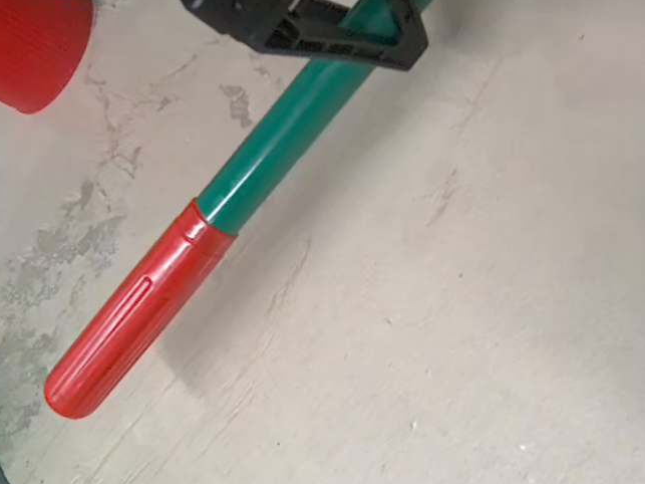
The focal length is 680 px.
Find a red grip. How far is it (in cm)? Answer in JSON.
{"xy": [188, 250], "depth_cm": 30.0}
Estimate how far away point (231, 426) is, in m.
0.332
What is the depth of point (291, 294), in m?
0.337
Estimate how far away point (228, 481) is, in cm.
32.3
